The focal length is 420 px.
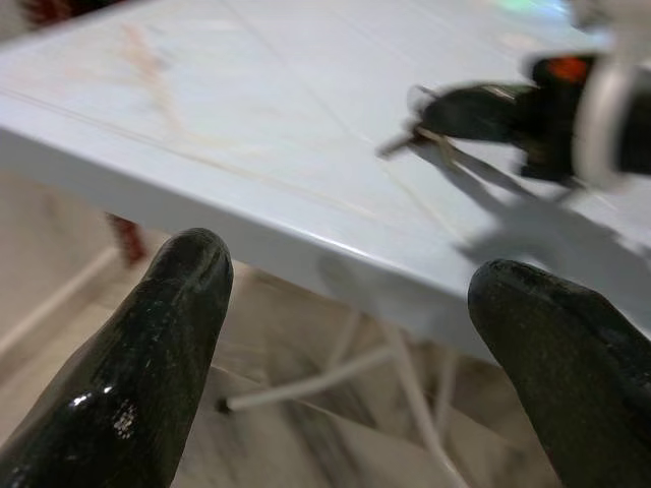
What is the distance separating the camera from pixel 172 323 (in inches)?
2.55

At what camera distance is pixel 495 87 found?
0.220 metres

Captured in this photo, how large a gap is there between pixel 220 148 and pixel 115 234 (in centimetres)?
86.0

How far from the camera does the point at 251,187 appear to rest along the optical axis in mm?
243

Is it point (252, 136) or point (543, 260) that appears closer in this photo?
point (543, 260)

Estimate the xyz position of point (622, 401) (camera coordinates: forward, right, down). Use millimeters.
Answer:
(58, 41, 22)

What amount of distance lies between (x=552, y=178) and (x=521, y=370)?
0.163 m

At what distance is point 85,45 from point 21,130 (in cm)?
14.2

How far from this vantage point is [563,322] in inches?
2.79

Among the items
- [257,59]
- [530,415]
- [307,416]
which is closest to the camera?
[530,415]

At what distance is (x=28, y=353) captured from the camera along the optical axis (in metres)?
0.877

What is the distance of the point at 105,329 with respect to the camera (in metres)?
0.062

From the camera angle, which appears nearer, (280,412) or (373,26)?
(373,26)

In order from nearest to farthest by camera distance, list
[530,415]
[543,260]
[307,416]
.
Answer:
[530,415]
[543,260]
[307,416]

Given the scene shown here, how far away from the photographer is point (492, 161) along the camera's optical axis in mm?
278

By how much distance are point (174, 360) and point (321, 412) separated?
87.3 centimetres

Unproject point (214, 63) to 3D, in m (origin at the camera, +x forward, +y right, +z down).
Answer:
(0.355, -0.098, -0.153)

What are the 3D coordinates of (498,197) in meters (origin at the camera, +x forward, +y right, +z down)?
(0.252, 0.104, -0.027)

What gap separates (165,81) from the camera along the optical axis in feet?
1.070

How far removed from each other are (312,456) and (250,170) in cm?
73.5

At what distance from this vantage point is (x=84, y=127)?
0.274 meters

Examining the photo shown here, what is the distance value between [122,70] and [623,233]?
0.375 m

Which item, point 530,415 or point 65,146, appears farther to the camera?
point 65,146
